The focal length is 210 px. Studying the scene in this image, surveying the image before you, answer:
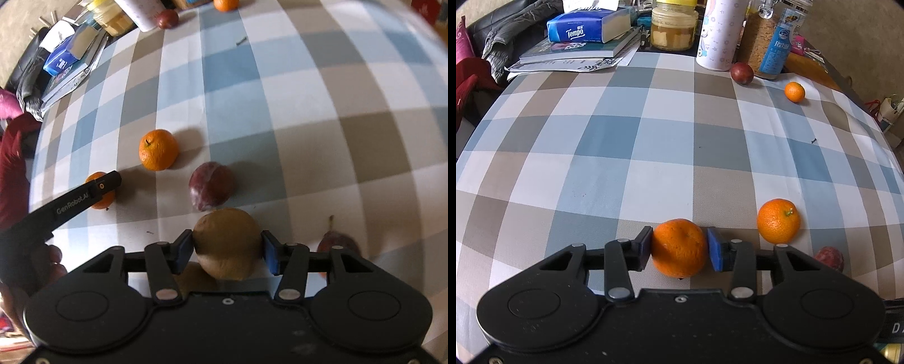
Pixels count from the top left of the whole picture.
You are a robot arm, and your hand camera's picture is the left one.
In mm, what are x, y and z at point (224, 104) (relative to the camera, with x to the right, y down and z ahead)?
(-5, -82, 206)

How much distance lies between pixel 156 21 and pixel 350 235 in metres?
0.397

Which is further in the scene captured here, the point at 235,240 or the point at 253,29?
the point at 253,29

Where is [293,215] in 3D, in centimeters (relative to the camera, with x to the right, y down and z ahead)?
(5.3, 2.6, 16.6)

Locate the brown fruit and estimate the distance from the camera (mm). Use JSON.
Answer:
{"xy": [228, 243], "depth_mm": 120}

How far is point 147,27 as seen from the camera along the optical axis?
0.922 ft

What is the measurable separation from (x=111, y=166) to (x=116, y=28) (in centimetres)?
32.0

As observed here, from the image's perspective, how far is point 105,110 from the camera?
0.881 feet

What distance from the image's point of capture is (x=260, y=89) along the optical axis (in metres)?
0.197

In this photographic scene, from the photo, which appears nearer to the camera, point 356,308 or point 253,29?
point 356,308

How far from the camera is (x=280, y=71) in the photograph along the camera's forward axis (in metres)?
0.196

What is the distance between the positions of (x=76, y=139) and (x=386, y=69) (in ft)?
1.519

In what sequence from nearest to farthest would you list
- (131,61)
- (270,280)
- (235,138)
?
(270,280), (235,138), (131,61)

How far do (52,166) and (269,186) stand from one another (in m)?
0.404

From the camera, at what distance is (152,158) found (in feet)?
0.610

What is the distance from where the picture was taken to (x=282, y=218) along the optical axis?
0.169m

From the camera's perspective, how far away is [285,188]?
6.79 inches

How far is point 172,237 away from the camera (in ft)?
0.637
